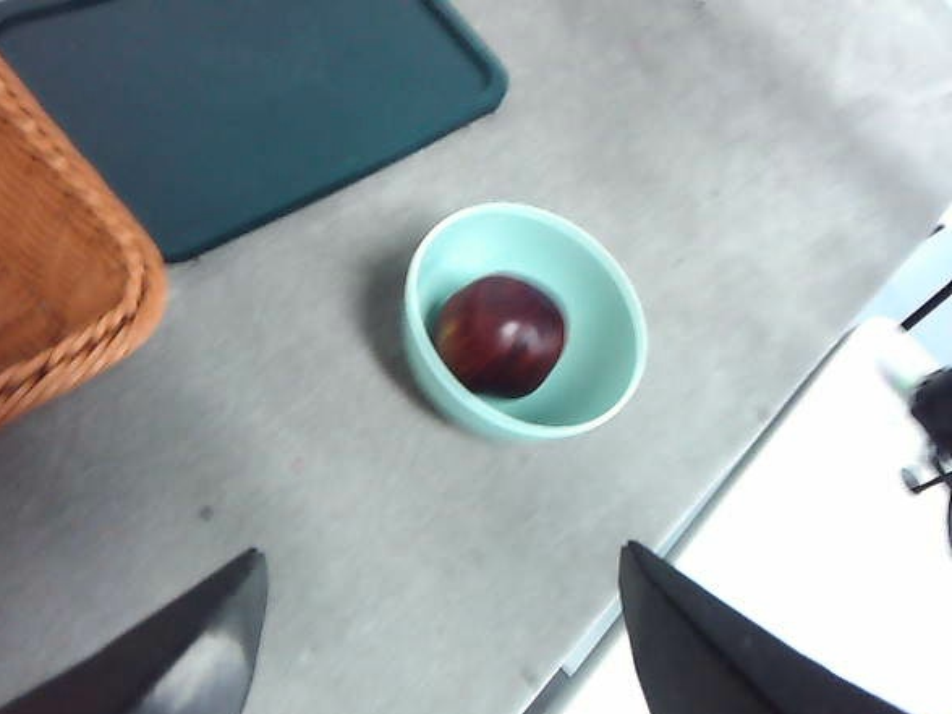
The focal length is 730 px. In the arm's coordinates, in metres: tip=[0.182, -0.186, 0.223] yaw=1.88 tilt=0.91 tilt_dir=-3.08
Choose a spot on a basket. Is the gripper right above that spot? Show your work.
Basket: pixel (39, 274)
Going straight down, the gripper lands at: (298, 706)
Offset right in the picture ≈ -0.125 m
Offset up in the picture ≈ 0.158 m
Picture right, in the arm's axes = (cos(yaw), sin(yaw)) = (cos(1.88), sin(1.88)) = (-0.304, 0.953)
Picture up, in the arm's axes = (-sin(yaw), cos(yaw)) = (-0.953, -0.304)
Move = offset right × picture right + offset up × picture up = -0.125 × (-0.304, 0.953) + 0.158 × (-0.953, -0.304) = (-0.113, -0.167) m
New position = tip + move = (0.182, -0.186) + (-0.113, -0.167) = (0.069, -0.353) m
Length of the move = √((-0.113)² + (-0.167)²) = 0.202 m
Lined up (within 0.02 m)? 0.202 ≥ 0.02, so no
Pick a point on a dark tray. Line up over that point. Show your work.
Dark tray: pixel (224, 114)
Going straight down, the gripper lands at: (298, 706)
Offset right in the picture ≈ -0.067 m
Offset up in the picture ≈ 0.282 m
Picture right, in the arm's axes = (cos(yaw), sin(yaw)) = (cos(1.88), sin(1.88)) = (-0.304, 0.953)
Picture up, in the arm's axes = (-sin(yaw), cos(yaw)) = (-0.953, -0.304)
Move = offset right × picture right + offset up × picture up = -0.067 × (-0.304, 0.953) + 0.282 × (-0.953, -0.304) = (-0.248, -0.150) m
New position = tip + move = (0.182, -0.186) + (-0.248, -0.150) = (-0.066, -0.336) m
Length of the move = √((-0.248)² + (-0.150)²) = 0.290 m
Lined up before moving (within 0.02 m)? 0.290 ≥ 0.02, so no
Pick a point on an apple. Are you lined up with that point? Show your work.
Apple: pixel (501, 332)
Going straight down, the gripper lands at: (298, 706)
Offset right in the picture ≈ 0.069 m
Offset up in the picture ≈ 0.151 m
Picture right, in the arm's axes = (cos(yaw), sin(yaw)) = (cos(1.88), sin(1.88)) = (-0.304, 0.953)
Picture up, in the arm's axes = (-sin(yaw), cos(yaw)) = (-0.953, -0.304)
Move = offset right × picture right + offset up × picture up = 0.069 × (-0.304, 0.953) + 0.151 × (-0.953, -0.304) = (-0.165, 0.020) m
New position = tip + move = (0.182, -0.186) + (-0.165, 0.020) = (0.017, -0.166) m
Length of the move = √((-0.165)² + 0.020²) = 0.166 m
Lined up (within 0.02 m)? 0.166 ≥ 0.02, so no
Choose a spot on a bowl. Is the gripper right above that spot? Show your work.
Bowl: pixel (522, 242)
Going straight down, the gripper lands at: (298, 706)
Offset right in the picture ≈ 0.089 m
Offset up in the picture ≈ 0.220 m
Picture right, in the arm's axes = (cos(yaw), sin(yaw)) = (cos(1.88), sin(1.88)) = (-0.304, 0.953)
Picture up, in the arm's axes = (-sin(yaw), cos(yaw)) = (-0.953, -0.304)
Move = offset right × picture right + offset up × picture up = 0.089 × (-0.304, 0.953) + 0.220 × (-0.953, -0.304) = (-0.237, 0.018) m
New position = tip + move = (0.182, -0.186) + (-0.237, 0.018) = (-0.055, -0.168) m
Length of the move = √((-0.237)² + 0.018²) = 0.238 m
Lined up (within 0.02 m)? 0.238 ≥ 0.02, so no
